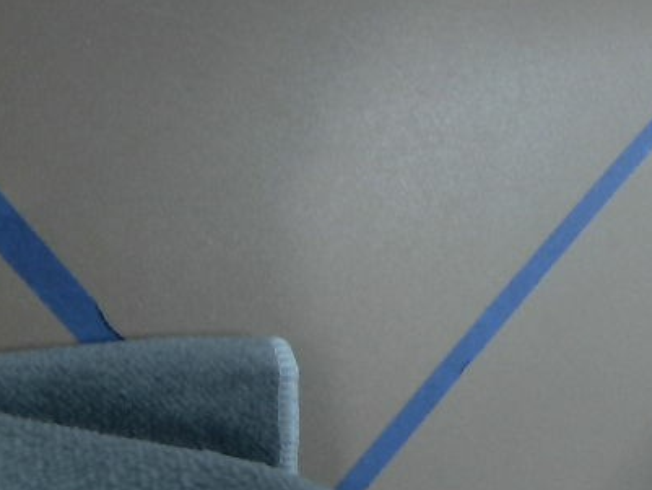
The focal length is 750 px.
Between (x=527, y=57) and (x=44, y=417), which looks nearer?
(x=44, y=417)

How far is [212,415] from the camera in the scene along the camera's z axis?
0.715ft

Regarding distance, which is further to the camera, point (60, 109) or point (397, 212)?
point (397, 212)

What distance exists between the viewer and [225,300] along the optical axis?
0.23 m

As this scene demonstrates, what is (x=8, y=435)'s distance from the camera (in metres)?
0.18

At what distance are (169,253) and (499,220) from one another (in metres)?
0.12

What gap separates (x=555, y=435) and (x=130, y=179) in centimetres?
19.1

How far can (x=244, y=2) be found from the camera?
0.726 feet

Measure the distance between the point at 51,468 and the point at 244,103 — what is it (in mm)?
112

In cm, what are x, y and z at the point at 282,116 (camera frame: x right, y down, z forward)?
(-1.4, -4.0, 23.1)

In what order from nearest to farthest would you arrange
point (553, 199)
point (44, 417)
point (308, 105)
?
point (44, 417)
point (308, 105)
point (553, 199)

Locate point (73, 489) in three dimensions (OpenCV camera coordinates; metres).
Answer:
(-0.060, 0.058, 0.184)

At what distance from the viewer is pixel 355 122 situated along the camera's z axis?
9.56 inches

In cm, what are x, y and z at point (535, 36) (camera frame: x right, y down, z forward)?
(7.8, -7.7, 27.5)

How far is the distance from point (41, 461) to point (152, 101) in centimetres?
9.8

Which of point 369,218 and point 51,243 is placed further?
point 369,218

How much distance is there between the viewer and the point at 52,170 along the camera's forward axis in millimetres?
201

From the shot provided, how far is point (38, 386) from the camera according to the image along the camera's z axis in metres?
0.20

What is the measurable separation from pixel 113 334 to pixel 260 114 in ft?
0.25

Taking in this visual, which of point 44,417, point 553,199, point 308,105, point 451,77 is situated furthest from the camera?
point 553,199

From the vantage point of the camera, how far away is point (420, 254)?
0.26m

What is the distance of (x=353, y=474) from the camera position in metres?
0.26

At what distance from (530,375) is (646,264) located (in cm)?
7.3
